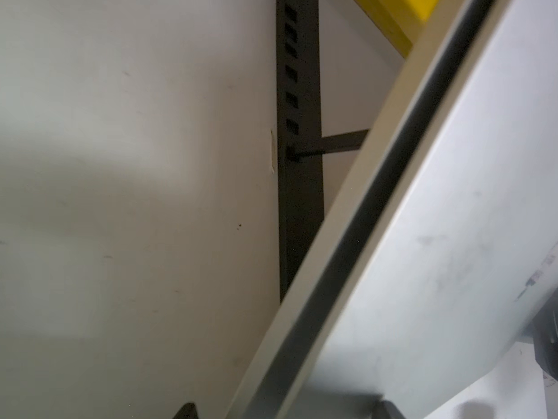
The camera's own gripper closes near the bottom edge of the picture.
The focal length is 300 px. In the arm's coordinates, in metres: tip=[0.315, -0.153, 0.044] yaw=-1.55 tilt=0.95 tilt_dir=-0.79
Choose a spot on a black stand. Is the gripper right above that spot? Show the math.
Black stand: at (299, 163)
Spot straight below the gripper: (224, 388)
Offset right in the picture ≈ 0.039 m
Offset up in the picture ≈ 0.096 m
Picture right, in the arm's axes = (cos(yaw), sin(yaw)) = (cos(-1.55), sin(-1.55)) = (0.021, -1.000)
Picture up, in the arm's axes = (-sin(yaw), cos(yaw)) = (1.000, 0.021)
Move = offset right × picture right + offset up × picture up = 0.039 × (0.021, -1.000) + 0.096 × (1.000, 0.021) = (0.097, -0.037) m
New position = tip + move = (0.315, -0.153) + (0.097, -0.037) = (0.412, -0.190) m
Length of the move = √(0.097² + (-0.037)²) = 0.104 m
Lined up (within 0.02 m)? 0.104 ≥ 0.02, so no
